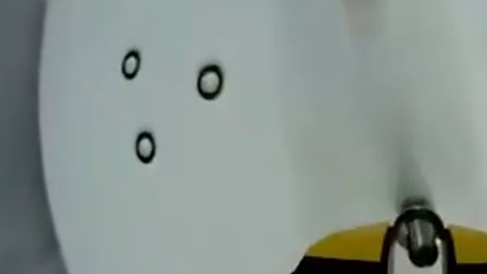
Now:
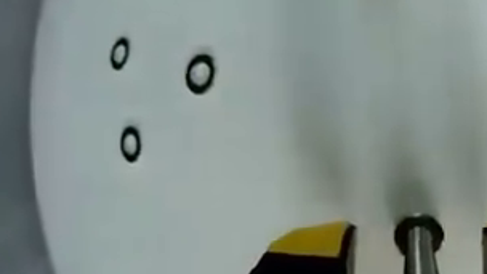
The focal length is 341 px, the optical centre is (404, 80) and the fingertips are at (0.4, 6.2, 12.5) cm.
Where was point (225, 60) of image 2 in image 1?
[232, 69]
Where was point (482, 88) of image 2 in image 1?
[463, 96]
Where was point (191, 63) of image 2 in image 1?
[201, 72]
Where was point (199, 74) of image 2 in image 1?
[209, 83]
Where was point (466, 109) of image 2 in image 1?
[449, 115]
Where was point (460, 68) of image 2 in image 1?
[442, 77]
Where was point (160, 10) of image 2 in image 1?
[167, 23]
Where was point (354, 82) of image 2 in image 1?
[349, 91]
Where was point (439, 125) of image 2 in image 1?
[426, 130]
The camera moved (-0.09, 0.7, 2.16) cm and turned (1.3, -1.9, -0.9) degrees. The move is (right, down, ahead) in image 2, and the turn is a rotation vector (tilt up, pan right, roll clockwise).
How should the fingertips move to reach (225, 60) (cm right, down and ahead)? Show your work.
Same point in image 1: (232, 69)
Lens distortion: noticeable, but triangulation still works here
Corrected for the turn = (232, 69) rotated by (-1.3, 1.9, 0.9) degrees = (246, 74)
Disparity in x = 246 - 225 = 21 px
Pixels from centre = 246 - 404 = -158 px
Depth = (focal length × move right - pixels from centre × move ahead) / disparity = (341 × (-0.09) - (-158) × 2.16) / 21 = (-30.69 - (-341.28)) / 21 = 310.59 / 21 = 14.8 cm
Right of the camera ≈ -8.7 cm
Down from the camera ≈ -1.0 cm
From the fingertips = (right, down, depth) - fingertips = (-8.7, -1.0, 14.8) - (0.4, 6.2, 12.5) = (-9.1, -7.2, 2.3) cm
Between the fingers? no
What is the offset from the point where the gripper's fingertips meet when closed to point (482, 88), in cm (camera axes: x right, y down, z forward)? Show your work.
Same point in image 1: (463, 96)
Lens distortion: too large to triangulate
Depth ≈ 13.8 cm
Right of the camera = (x - centre x) × depth / focal length = (482 - 404) × 13.8 / 341 = 3.2 cm
Down from the camera = (y - centre y) × depth / focal length = (88 - 80) × 13.8 / 341 = 0.3 cm
From the fingertips = (right, down, depth) - fingertips = (3.2, 0.3, 13.8) - (0.4, 6.2, 12.5) = (2.8, -5.9, 1.3) cm
Between the fingers? no
